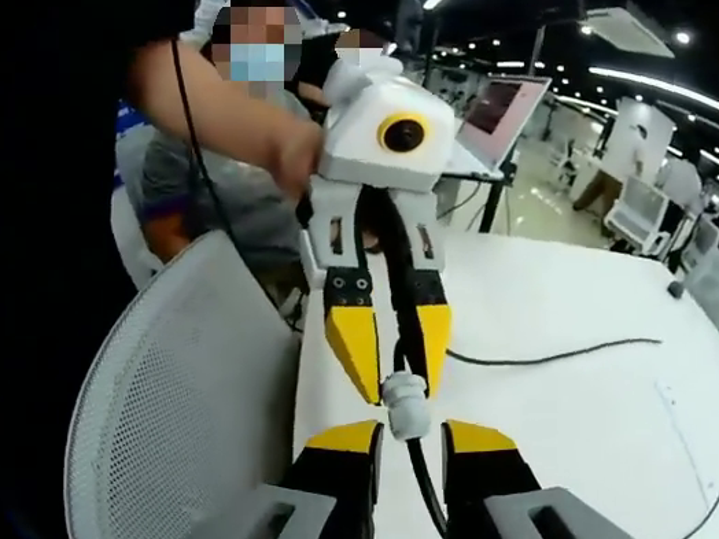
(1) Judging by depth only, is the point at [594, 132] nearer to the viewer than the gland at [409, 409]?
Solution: nope
